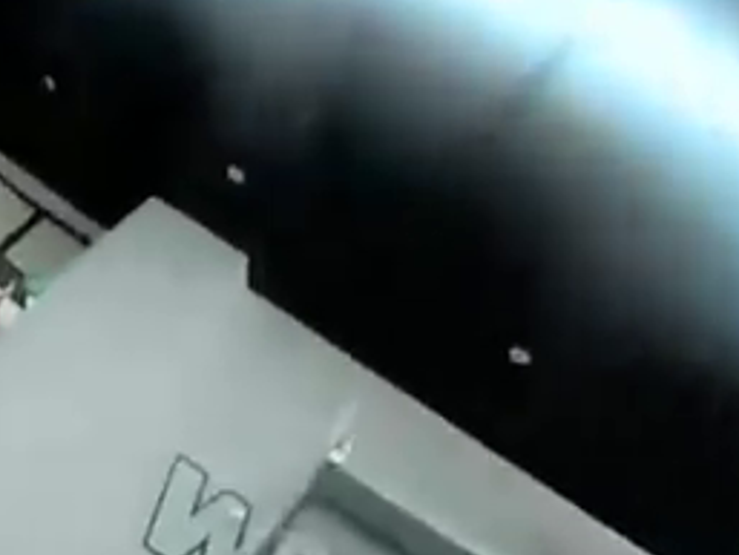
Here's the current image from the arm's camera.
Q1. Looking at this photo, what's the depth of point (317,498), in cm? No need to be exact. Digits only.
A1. 265

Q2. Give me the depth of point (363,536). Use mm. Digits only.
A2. 2605

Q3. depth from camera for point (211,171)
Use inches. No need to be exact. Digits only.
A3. 117

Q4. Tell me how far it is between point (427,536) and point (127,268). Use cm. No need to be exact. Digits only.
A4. 206

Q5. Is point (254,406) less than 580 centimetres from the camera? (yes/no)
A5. Yes.

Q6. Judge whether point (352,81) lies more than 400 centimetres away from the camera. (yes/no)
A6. No.

